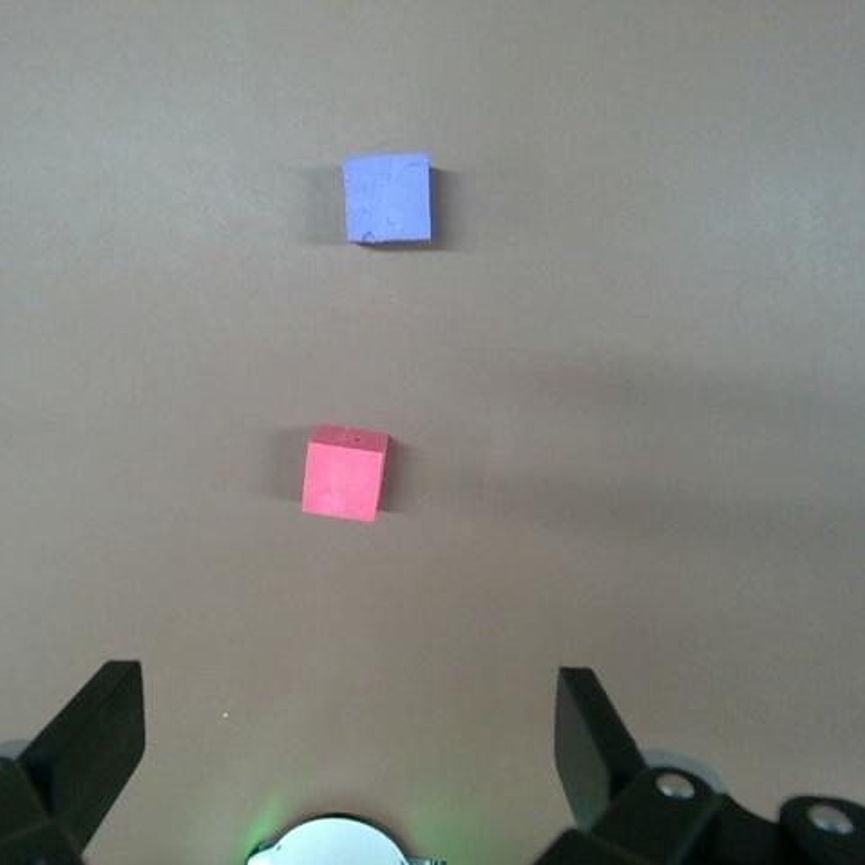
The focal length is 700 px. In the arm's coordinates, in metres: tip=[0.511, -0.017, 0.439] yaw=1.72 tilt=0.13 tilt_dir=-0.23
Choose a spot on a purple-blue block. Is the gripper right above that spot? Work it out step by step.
Purple-blue block: pixel (386, 185)
Going straight down, the gripper lands at: (407, 408)
Offset right in the picture ≈ -0.011 m
Offset up in the picture ≈ 0.173 m
Picture right, in the arm's axes = (cos(yaw), sin(yaw)) = (cos(1.72), sin(1.72)) = (-0.149, 0.989)
Picture up, in the arm's axes = (-sin(yaw), cos(yaw)) = (-0.989, -0.149)
Move = offset right × picture right + offset up × picture up = -0.011 × (-0.149, 0.989) + 0.173 × (-0.989, -0.149) = (-0.169, -0.037) m
Goal = tip + move = (0.511, -0.017) + (-0.169, -0.037) = (0.342, -0.054) m
Length of the move = √((-0.169)² + (-0.037)²) = 0.173 m
Lined up (within 0.02 m)? 0.173 ≥ 0.02, so no
